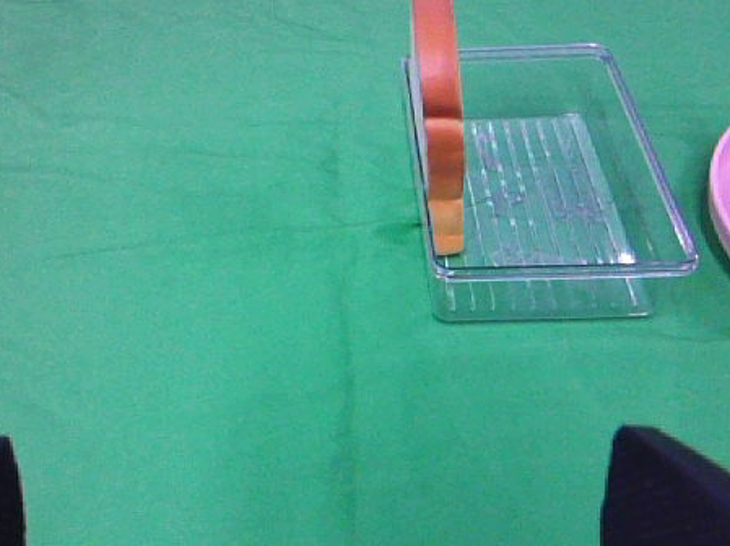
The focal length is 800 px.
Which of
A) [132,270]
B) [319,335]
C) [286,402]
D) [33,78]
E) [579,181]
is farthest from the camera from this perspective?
[33,78]

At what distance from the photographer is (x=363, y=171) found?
526 millimetres

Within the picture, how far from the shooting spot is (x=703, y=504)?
0.096 metres

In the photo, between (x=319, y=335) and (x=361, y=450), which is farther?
(x=319, y=335)

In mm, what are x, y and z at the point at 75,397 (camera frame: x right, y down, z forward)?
(-152, 65, 412)

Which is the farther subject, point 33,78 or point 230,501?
point 33,78

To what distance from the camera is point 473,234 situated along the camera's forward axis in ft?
1.609

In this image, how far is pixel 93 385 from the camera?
1.368ft

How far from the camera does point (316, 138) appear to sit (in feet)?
1.796

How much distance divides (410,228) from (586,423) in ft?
0.512

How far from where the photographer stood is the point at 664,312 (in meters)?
0.454

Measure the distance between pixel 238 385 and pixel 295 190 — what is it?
0.489 feet

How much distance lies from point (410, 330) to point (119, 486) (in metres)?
0.172

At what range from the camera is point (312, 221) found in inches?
19.54

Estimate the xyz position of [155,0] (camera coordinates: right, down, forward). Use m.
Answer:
(-0.174, -0.226, 0.658)

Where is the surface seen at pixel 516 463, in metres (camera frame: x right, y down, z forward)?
(0.073, 0.092, 0.394)

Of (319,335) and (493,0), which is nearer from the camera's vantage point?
(319,335)

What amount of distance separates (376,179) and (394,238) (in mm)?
53

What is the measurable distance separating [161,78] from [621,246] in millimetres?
344

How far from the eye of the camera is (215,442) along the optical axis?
397 mm

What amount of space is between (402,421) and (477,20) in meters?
0.367

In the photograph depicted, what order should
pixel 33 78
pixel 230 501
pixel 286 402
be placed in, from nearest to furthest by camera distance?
pixel 230 501
pixel 286 402
pixel 33 78

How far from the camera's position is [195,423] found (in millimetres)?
405
